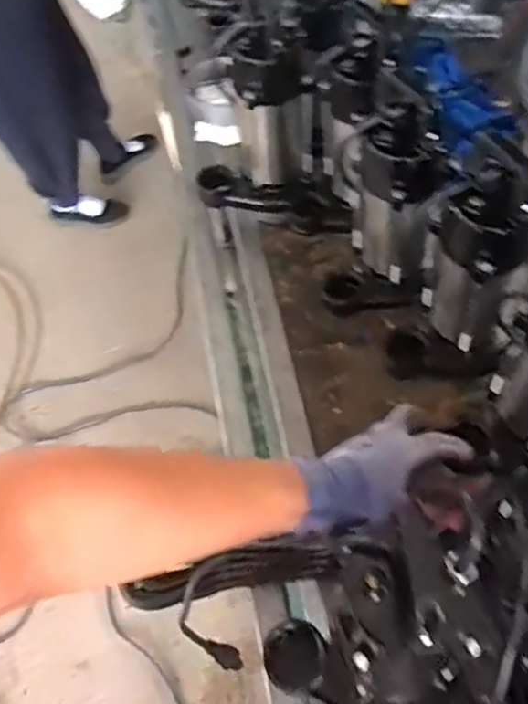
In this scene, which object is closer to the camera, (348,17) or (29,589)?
(29,589)

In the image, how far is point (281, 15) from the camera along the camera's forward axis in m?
0.73

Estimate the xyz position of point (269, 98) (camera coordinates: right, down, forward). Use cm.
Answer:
(0.6, -30.2, 76.9)

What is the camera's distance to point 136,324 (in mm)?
1824

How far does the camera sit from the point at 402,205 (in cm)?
68.0

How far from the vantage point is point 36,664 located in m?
1.41

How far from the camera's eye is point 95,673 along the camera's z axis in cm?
139.2

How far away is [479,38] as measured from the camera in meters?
1.12

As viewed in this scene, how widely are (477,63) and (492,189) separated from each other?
0.70 metres

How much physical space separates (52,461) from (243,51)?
1.768 ft

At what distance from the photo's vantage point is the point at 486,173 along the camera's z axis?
23.34 inches

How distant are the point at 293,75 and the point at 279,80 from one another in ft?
0.06

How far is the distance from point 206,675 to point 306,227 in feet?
3.12

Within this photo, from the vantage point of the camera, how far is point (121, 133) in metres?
2.11

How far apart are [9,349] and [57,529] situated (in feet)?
5.09

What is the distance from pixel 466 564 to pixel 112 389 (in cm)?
143.0

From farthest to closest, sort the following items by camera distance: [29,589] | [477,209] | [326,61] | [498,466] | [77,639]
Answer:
[77,639]
[326,61]
[498,466]
[477,209]
[29,589]

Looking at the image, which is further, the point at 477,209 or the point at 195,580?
the point at 195,580

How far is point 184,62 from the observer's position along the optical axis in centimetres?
127.8

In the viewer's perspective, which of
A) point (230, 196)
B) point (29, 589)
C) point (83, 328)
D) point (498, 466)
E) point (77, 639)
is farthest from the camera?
point (83, 328)

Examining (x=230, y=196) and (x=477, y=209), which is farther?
(x=230, y=196)

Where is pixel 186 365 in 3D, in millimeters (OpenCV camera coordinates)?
(-193, 30, 1723)

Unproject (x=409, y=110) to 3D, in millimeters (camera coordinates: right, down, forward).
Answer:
(149, -247, 652)
